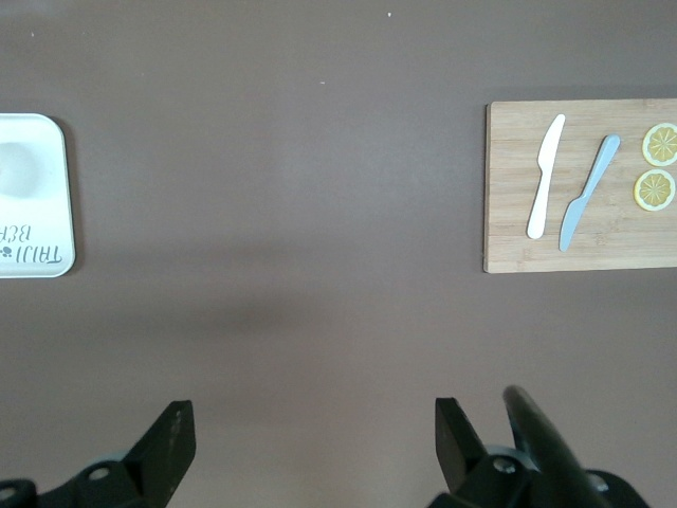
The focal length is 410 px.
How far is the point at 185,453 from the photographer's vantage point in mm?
141

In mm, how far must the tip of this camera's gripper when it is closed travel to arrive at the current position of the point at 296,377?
466

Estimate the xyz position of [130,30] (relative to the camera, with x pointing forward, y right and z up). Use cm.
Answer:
(53.7, -27.9, 29.9)

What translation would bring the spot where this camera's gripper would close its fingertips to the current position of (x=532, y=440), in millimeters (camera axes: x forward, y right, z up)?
(-51, 64, 8)

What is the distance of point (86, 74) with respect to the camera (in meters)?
0.543

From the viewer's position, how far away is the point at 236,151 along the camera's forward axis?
564 mm

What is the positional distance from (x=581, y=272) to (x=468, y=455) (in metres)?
0.587

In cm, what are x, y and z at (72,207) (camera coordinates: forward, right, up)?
(56.5, -37.4, 6.6)

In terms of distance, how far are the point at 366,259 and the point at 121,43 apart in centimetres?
44.0

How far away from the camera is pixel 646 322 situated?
61.8cm

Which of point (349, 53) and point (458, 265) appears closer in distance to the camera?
point (349, 53)

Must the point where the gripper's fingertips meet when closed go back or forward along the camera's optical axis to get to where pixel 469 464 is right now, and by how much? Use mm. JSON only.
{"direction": "back", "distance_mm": 51}

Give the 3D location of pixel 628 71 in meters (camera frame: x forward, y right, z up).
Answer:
(0.569, 0.404, 0.258)

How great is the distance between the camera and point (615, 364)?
2.053 feet

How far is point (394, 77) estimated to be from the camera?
0.559 metres

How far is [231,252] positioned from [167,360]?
0.188 meters

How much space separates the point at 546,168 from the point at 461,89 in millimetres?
162

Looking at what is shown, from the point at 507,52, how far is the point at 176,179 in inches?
19.28

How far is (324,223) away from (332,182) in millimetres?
59

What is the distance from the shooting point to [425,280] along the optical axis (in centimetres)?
59.8

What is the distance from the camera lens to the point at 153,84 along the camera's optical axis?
0.548m

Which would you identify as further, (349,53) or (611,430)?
(611,430)

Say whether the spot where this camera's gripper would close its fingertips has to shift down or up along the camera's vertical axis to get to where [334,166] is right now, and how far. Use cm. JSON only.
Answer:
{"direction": "up", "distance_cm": 18.4}

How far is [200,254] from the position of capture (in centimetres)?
58.1

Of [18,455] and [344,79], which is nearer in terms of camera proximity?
[344,79]
